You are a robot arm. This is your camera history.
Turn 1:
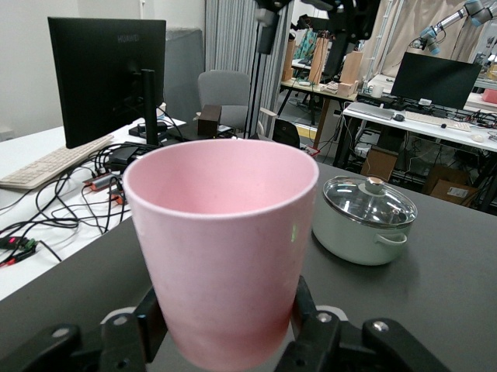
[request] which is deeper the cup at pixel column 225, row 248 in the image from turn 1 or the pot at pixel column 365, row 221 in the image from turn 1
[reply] the pot
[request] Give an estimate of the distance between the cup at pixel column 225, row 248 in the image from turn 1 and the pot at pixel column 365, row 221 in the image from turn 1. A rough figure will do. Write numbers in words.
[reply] sixty-six centimetres
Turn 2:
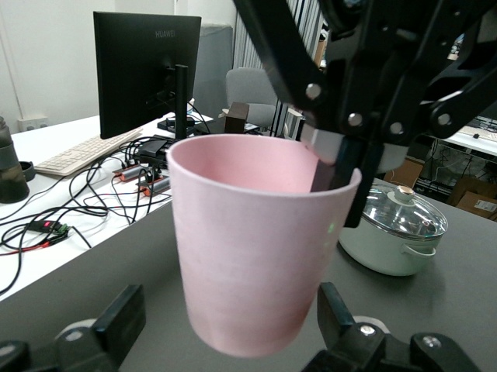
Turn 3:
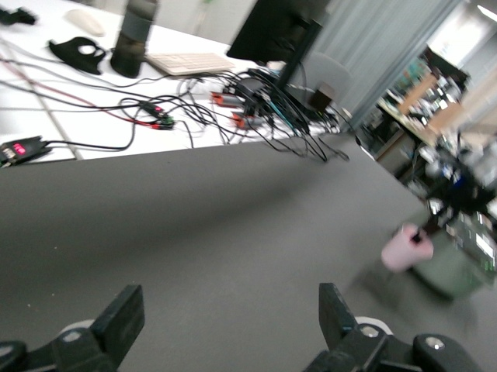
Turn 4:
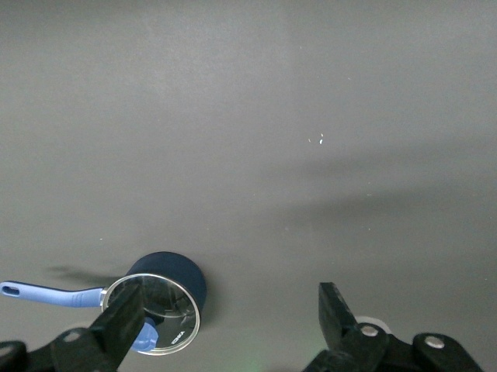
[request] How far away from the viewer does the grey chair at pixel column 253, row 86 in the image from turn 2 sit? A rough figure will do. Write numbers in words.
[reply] two hundred twenty-three centimetres
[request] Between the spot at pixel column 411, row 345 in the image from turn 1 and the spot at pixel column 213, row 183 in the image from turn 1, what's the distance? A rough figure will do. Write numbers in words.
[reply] ten centimetres
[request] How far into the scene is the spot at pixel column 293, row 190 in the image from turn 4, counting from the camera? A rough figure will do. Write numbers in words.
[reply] fifty-two centimetres
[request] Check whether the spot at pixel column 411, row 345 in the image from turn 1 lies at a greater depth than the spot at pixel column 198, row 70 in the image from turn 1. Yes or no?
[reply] no
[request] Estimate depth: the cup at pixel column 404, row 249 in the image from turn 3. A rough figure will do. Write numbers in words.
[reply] sixty-four centimetres
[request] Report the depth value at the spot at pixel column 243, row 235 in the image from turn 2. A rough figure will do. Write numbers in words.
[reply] eleven centimetres
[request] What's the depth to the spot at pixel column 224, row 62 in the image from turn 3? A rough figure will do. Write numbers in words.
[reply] one hundred nineteen centimetres
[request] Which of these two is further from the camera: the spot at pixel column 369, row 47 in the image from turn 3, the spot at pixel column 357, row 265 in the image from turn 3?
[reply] the spot at pixel column 369, row 47 in the image from turn 3
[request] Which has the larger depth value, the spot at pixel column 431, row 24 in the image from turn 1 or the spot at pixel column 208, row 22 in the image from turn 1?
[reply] the spot at pixel column 431, row 24 in the image from turn 1
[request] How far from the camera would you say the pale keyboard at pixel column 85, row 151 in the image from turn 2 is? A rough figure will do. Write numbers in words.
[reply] one hundred two centimetres
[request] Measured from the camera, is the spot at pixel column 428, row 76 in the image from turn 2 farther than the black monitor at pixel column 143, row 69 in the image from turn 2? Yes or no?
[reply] no
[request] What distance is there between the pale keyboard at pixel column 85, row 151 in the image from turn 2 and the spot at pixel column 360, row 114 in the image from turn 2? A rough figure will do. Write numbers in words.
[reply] one hundred eight centimetres
